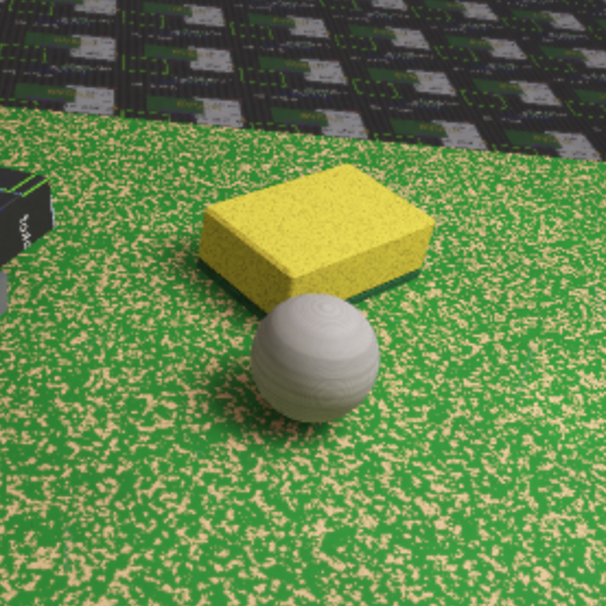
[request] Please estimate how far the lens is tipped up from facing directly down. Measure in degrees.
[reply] 55
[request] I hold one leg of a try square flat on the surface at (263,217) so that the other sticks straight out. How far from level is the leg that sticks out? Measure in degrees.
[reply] 90
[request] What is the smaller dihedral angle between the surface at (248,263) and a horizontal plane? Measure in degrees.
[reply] 90
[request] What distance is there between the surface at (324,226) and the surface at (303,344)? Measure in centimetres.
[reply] 11.4
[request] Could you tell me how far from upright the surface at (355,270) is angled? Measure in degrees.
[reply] 0
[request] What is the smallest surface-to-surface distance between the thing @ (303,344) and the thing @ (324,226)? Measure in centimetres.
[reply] 2.2
